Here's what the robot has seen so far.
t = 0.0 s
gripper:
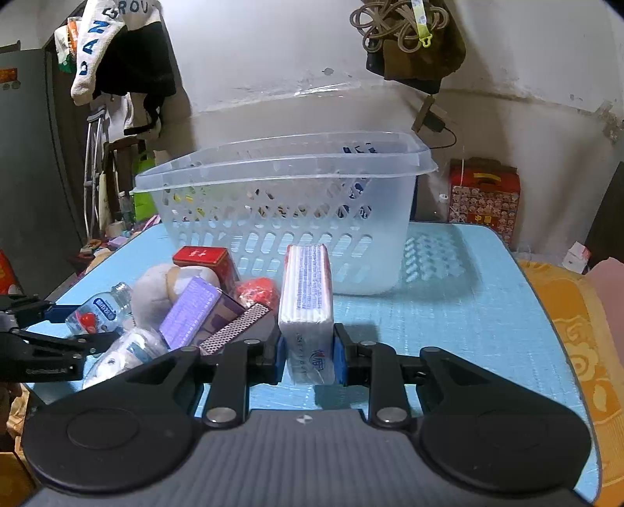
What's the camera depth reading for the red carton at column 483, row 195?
~832 millimetres.

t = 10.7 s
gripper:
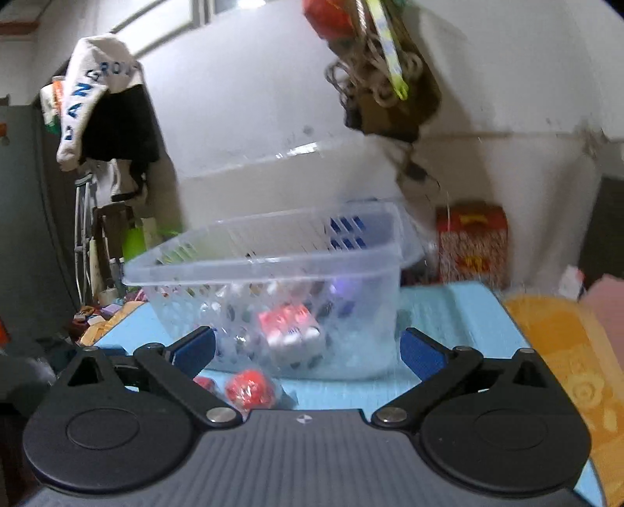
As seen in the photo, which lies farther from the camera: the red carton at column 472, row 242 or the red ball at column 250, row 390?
The red carton.

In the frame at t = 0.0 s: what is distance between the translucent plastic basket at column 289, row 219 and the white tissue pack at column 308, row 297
~115 millimetres.

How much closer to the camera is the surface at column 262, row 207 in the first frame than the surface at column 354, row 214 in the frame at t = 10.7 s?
121 millimetres.

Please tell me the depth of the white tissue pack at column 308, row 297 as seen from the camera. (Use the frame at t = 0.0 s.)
~125 millimetres.

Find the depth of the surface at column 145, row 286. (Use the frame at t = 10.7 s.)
~228 millimetres.

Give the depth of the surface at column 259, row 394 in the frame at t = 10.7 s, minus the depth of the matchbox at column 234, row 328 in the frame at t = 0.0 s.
27 millimetres.

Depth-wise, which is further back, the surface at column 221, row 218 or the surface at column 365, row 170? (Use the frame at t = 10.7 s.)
The surface at column 221, row 218.

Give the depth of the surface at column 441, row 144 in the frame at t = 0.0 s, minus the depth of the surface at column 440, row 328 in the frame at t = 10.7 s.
547 millimetres.

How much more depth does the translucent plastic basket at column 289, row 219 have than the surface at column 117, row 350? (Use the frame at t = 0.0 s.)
~71 millimetres.

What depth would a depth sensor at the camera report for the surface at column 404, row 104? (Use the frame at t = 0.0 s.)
~824 millimetres.

